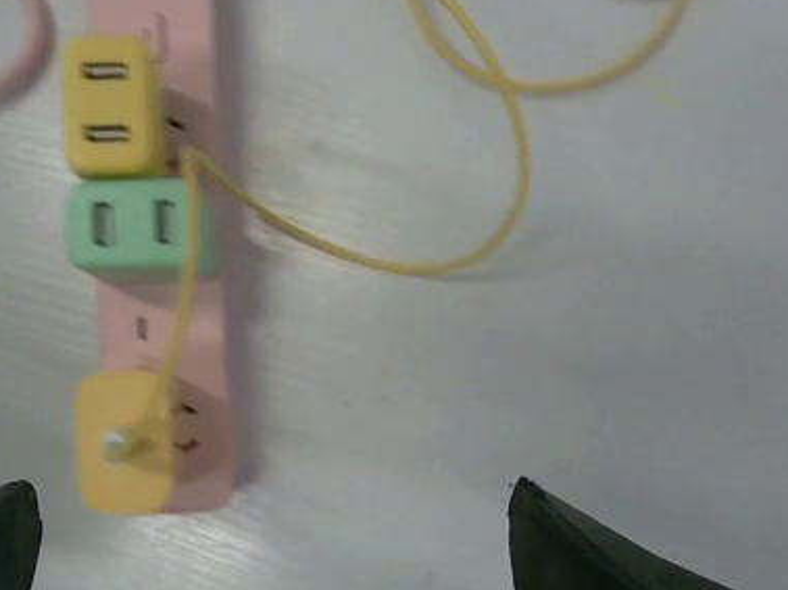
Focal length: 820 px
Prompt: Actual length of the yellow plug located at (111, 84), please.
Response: 39 mm

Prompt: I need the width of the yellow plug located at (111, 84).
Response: 28 mm

